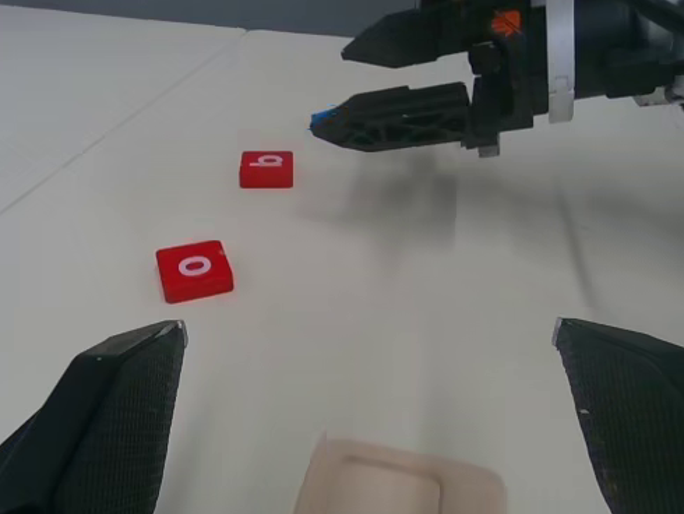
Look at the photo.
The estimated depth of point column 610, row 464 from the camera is 83 mm.
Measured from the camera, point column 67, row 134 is 370 mm away.
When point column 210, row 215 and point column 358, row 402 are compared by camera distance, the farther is point column 210, row 215.
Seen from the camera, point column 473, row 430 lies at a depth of 194 mm.
